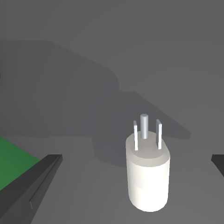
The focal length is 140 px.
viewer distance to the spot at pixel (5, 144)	107mm
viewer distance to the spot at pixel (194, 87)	87mm
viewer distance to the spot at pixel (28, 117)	104mm
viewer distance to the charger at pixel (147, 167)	66mm
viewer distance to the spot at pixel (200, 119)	94mm
